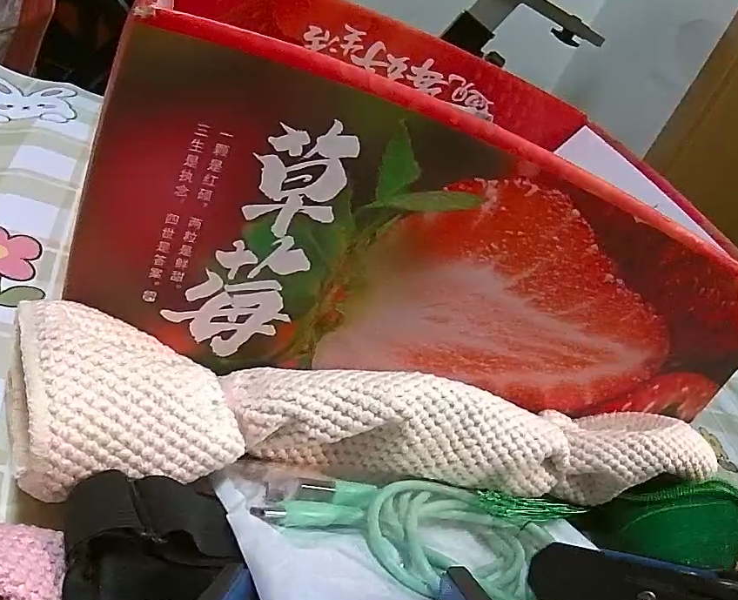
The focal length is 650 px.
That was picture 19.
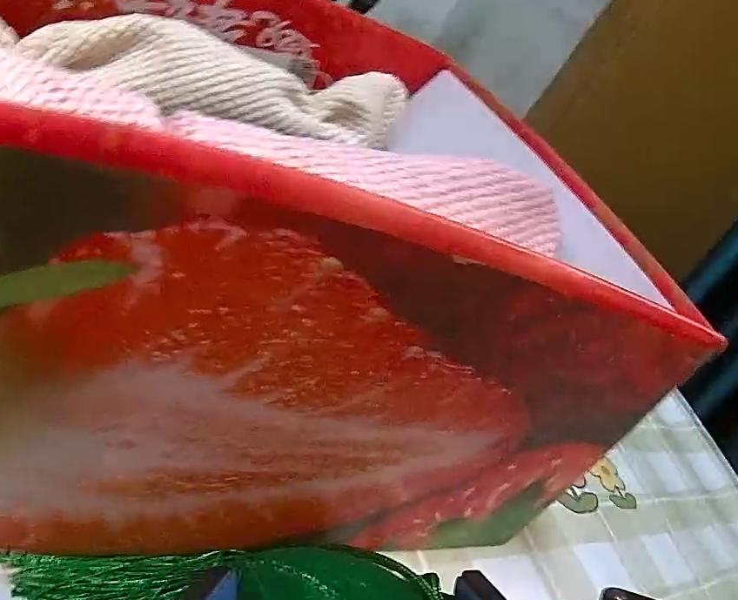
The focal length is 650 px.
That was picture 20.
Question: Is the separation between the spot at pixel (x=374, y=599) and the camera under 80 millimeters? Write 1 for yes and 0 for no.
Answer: 0

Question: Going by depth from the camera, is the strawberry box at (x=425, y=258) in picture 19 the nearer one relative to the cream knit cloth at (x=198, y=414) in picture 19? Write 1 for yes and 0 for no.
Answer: 0

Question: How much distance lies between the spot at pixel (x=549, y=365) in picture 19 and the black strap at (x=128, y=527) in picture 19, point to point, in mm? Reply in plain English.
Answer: Straight-line distance, the spot at pixel (x=549, y=365) in picture 19 to the black strap at (x=128, y=527) in picture 19: 179 millimeters.

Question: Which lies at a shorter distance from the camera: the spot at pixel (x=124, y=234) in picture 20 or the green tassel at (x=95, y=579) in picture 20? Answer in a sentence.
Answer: Looking at the spot at pixel (x=124, y=234) in picture 20 and the green tassel at (x=95, y=579) in picture 20, what sits nearer the lens is the spot at pixel (x=124, y=234) in picture 20.

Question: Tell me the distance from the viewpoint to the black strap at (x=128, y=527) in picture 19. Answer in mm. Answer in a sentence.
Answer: The range from the camera to the black strap at (x=128, y=527) in picture 19 is 136 millimeters.

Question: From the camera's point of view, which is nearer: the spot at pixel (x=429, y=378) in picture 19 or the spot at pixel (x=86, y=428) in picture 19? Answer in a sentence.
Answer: Comparing how far the spot at pixel (x=429, y=378) in picture 19 and the spot at pixel (x=86, y=428) in picture 19 are from the camera, the nearer is the spot at pixel (x=86, y=428) in picture 19.

